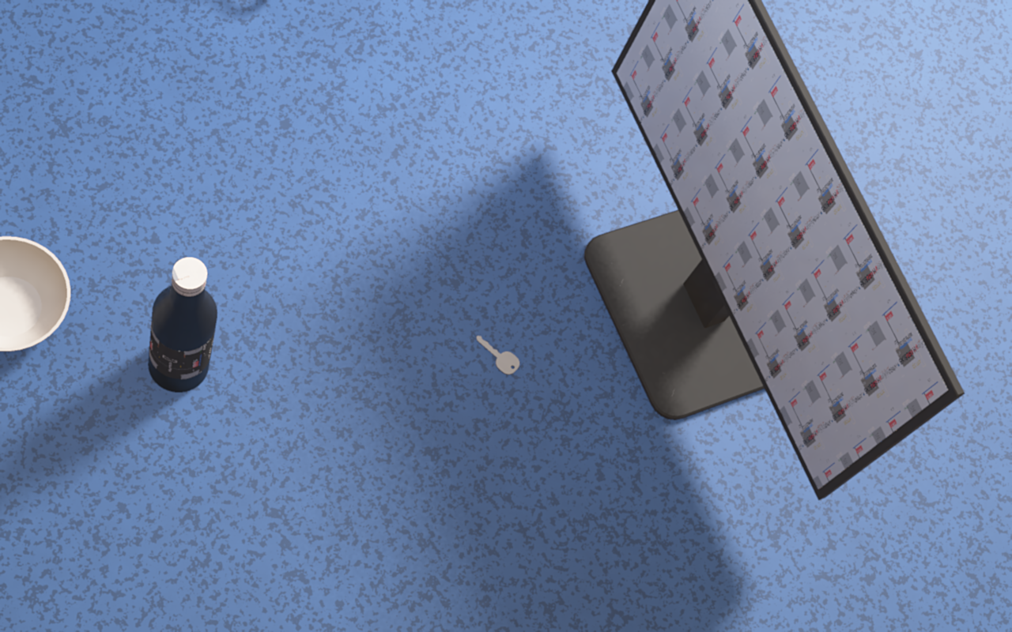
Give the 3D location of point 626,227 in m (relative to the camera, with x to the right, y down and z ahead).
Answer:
(0.131, -0.097, 1.917)

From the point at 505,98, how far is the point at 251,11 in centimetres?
29.3

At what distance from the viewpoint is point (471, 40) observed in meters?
1.98

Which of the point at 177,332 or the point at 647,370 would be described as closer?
the point at 177,332

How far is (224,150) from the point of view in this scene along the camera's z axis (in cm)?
186.0

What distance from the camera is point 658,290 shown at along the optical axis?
6.219 feet

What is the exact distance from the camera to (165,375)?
171.3 cm

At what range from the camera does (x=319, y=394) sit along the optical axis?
1.78 metres

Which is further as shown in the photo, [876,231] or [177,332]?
[177,332]

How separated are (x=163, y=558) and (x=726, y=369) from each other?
618mm

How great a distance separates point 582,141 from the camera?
1.96m

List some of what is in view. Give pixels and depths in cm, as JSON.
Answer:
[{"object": "monitor", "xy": [760, 250], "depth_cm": 170.1}]

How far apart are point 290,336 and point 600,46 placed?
20.05 inches

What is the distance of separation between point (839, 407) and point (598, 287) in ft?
1.10

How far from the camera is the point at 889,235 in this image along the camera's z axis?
2.00 metres

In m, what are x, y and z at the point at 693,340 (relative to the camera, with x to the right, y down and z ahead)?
(0.200, 0.027, 1.882)

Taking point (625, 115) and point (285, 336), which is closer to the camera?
point (285, 336)

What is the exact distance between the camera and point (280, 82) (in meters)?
1.91
